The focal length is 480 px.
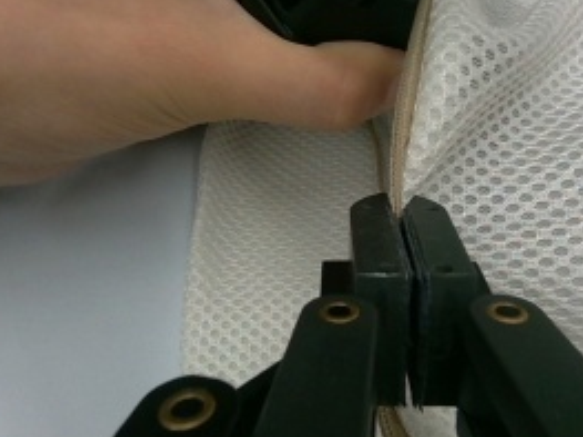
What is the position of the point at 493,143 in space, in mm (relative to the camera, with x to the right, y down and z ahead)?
(54, -20, 123)

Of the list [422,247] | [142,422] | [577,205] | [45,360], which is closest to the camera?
[142,422]

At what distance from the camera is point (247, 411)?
0.062m

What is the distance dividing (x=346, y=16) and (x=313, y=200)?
7.3 centimetres

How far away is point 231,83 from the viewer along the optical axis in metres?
0.118

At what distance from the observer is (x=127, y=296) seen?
6.81 inches

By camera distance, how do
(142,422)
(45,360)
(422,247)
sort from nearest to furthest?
(142,422)
(422,247)
(45,360)

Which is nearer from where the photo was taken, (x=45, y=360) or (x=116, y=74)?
(x=116, y=74)

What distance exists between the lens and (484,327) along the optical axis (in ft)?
0.213

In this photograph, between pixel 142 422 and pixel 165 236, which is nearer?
pixel 142 422

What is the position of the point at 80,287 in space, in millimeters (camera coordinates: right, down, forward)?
(-71, 23, 174)

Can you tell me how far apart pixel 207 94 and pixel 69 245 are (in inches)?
3.65

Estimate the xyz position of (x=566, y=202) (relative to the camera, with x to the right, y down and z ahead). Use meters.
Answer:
(0.069, -0.004, 0.113)

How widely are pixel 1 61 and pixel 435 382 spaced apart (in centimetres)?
11.2

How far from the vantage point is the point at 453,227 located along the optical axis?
88 millimetres

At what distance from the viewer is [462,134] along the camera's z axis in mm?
115

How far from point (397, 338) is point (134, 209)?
0.134 m

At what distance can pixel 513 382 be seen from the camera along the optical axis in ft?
0.182

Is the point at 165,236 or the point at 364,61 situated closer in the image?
the point at 364,61

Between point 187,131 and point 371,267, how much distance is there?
13.9cm

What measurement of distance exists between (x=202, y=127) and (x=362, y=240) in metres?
0.128

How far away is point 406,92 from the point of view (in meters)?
0.102

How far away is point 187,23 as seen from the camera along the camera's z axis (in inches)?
4.51
